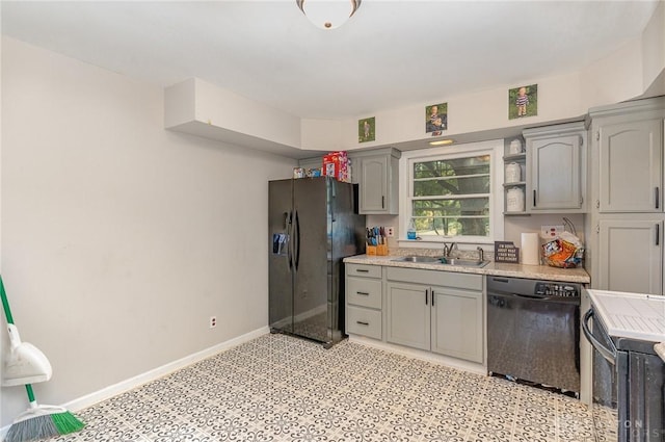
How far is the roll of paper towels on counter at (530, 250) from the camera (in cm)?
287.5
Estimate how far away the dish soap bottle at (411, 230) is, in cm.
372.1
